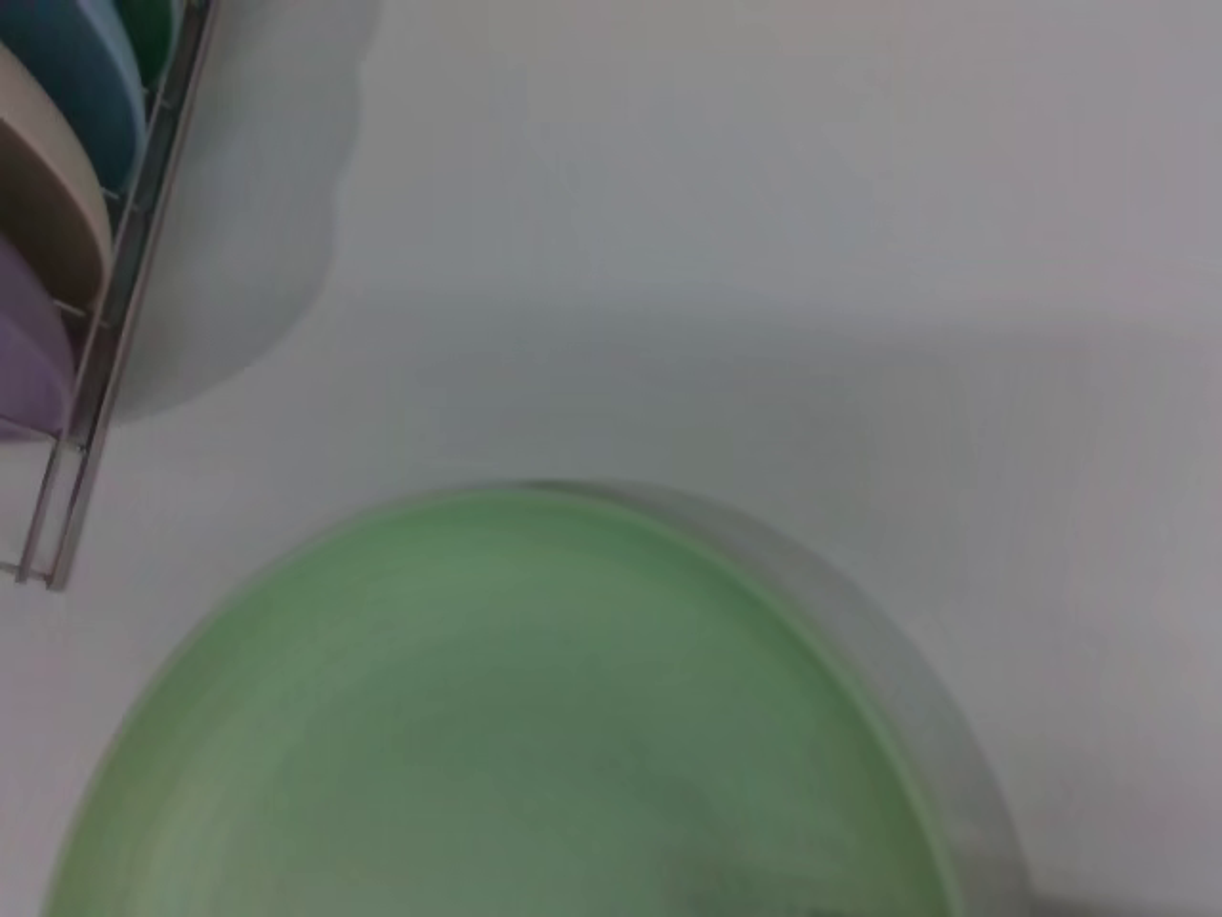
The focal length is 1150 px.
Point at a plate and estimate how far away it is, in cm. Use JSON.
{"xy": [499, 702], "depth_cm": 26.3}
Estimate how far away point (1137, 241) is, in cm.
24.6
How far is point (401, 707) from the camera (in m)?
0.27
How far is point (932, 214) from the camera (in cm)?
26.2
